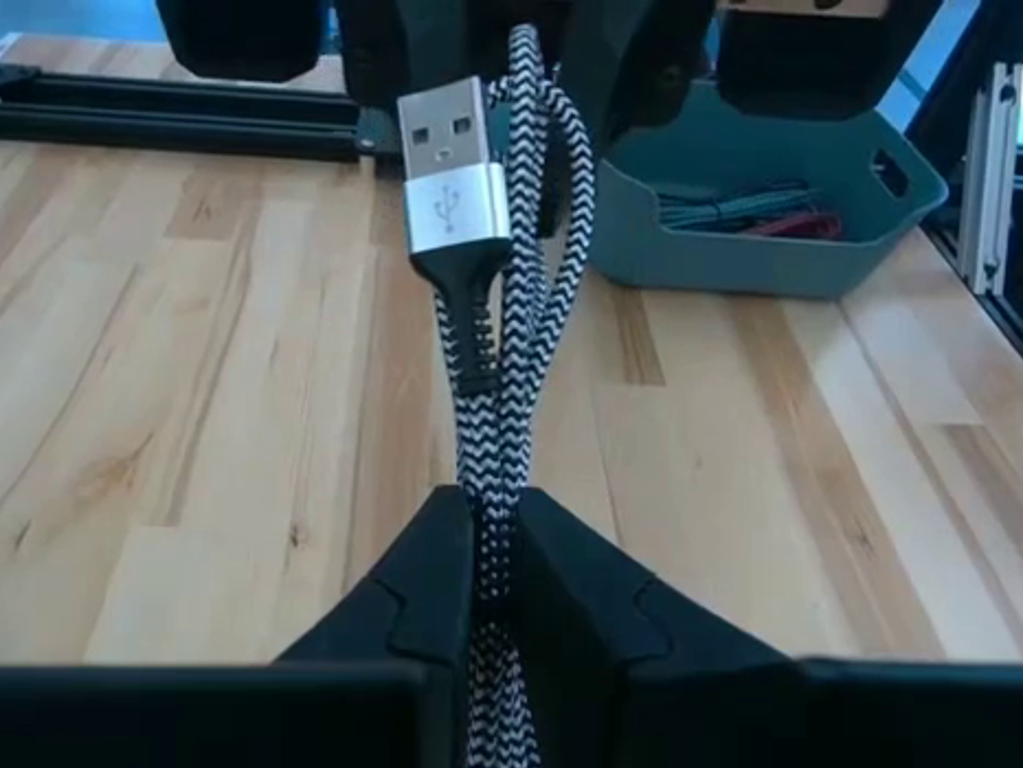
[INFO] the silver USB plug - width: 0.5 inches.
